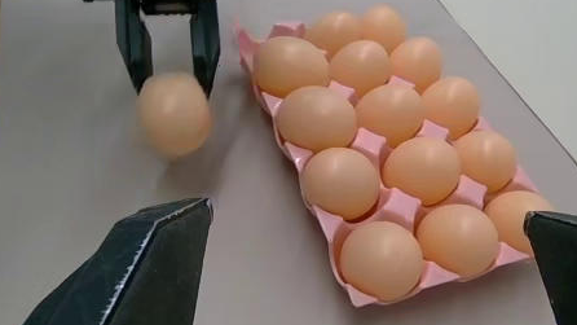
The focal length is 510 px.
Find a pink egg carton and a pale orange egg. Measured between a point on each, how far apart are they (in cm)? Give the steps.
Pink egg carton: at (396, 207), depth ≈ 26.7 cm
Pale orange egg: at (175, 112), depth ≈ 26.6 cm
Gap in the image plane ≈ 12.6 cm
Depth gap = 26.7 - 26.6 = 0.1 cm
Distance = √(gap in the image plane² + depth gap²) = √(12.6² + 0.1²) = 12.6 cm
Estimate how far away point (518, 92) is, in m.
0.420
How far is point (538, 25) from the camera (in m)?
0.510
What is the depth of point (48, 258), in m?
0.246
